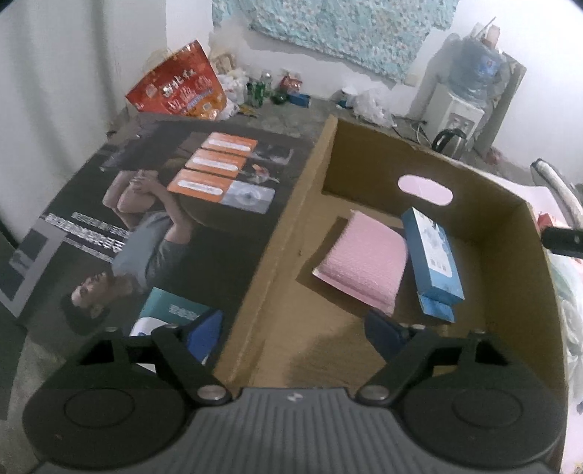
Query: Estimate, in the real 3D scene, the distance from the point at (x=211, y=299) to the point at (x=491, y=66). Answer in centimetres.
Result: 174.8 centimetres
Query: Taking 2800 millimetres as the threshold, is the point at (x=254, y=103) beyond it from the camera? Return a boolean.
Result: false
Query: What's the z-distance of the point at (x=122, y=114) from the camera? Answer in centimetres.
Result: 113.8 centimetres
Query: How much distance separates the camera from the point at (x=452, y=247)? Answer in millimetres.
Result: 338 millimetres
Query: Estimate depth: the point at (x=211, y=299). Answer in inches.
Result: 12.3 inches
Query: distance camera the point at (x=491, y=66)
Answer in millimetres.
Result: 1021 millimetres
